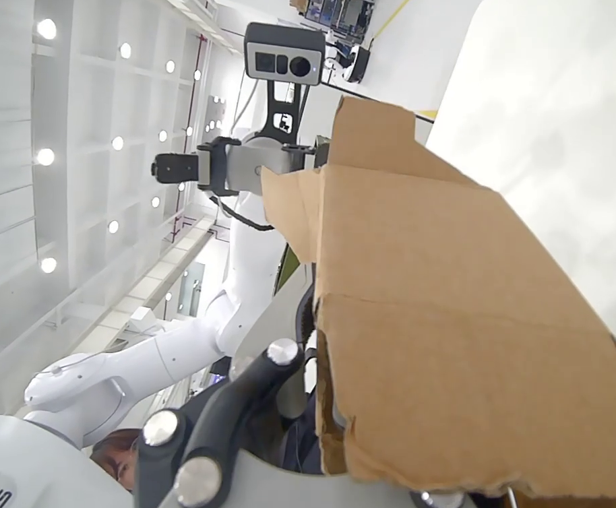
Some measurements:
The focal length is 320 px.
From where the picture was taken, the spot at pixel (466, 250) is about 9.4 cm away.
The range from the camera to the spot at pixel (422, 394) is 6.0 cm.
In camera coordinates, the spot at pixel (104, 502) has a depth of 36.1 cm.
The depth of the spot at pixel (36, 327) is 454.7 cm.
The spot at pixel (428, 241) sits 9.5 cm from the camera.
The spot at pixel (32, 282) sits 449.5 cm from the camera.
